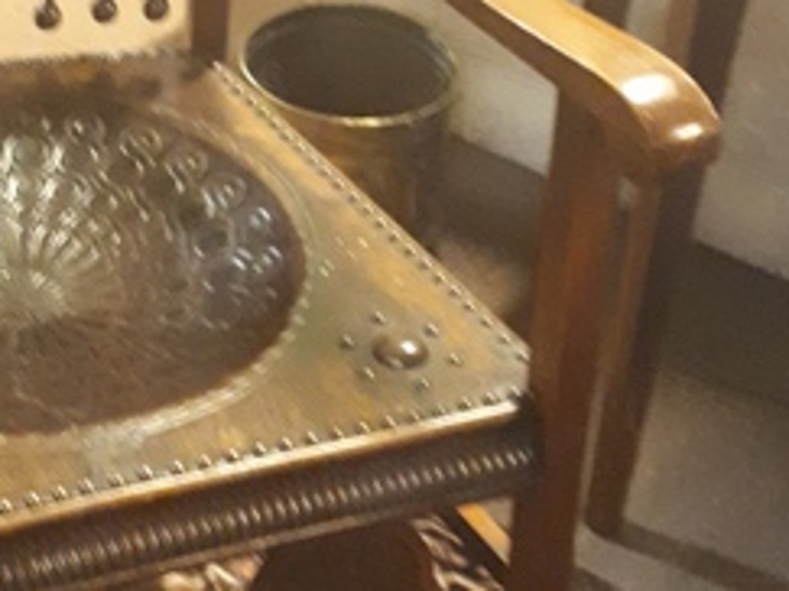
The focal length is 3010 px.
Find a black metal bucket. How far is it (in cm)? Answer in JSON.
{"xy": [365, 99], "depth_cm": 276.3}
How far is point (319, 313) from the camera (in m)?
1.929
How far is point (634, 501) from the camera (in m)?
2.490
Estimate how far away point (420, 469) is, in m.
1.852
